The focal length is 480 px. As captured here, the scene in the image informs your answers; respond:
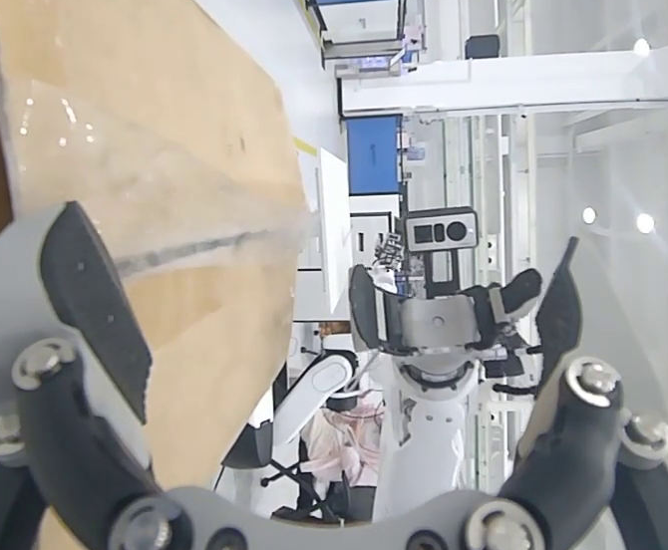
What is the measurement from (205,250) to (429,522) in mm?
172

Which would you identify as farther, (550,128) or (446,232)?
(550,128)

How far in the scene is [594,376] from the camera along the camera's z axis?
8.3 centimetres

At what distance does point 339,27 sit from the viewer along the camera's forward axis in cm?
509.2

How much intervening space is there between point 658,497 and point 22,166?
138 mm

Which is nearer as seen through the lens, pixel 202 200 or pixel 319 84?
pixel 202 200

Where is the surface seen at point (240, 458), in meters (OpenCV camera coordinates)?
(-0.391, 0.770, 2.081)

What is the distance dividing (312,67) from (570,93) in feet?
9.032

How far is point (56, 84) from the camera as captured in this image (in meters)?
0.115

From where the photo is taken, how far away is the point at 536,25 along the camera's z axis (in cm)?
522.2

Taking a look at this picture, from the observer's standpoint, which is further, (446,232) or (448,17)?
(448,17)

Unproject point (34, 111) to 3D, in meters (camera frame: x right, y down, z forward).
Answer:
(-0.071, -0.039, 0.106)

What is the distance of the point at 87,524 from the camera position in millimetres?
70

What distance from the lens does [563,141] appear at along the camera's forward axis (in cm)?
593.6

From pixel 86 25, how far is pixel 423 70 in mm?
5991

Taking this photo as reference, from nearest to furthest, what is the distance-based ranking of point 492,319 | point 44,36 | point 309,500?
1. point 44,36
2. point 492,319
3. point 309,500

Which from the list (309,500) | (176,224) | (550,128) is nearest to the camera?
(176,224)

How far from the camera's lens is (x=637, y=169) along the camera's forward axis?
200.48 inches

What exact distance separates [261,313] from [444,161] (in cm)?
647.8

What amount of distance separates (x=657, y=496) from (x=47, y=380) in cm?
9.9

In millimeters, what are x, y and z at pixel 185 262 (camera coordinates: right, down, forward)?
(-62, -5, 198)

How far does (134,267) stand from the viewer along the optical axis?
0.509 feet

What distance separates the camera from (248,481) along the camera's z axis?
9.306ft
